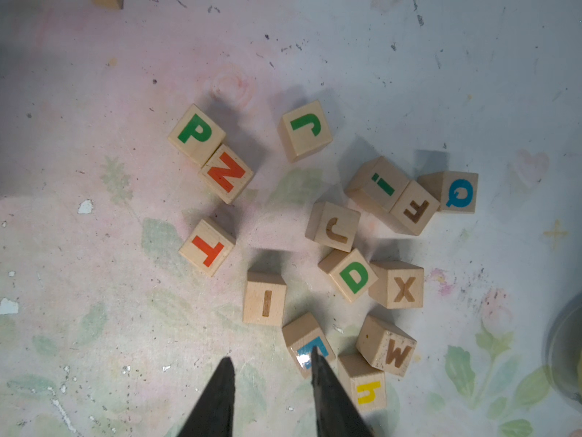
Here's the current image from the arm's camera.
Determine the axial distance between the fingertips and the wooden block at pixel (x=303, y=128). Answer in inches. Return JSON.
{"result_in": 4.8}
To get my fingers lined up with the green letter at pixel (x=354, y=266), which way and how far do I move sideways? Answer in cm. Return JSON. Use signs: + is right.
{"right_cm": 6.6}
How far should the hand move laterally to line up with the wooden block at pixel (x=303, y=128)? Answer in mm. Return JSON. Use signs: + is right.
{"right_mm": 26}
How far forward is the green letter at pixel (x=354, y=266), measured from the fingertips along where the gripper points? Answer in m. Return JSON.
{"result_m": 0.090}
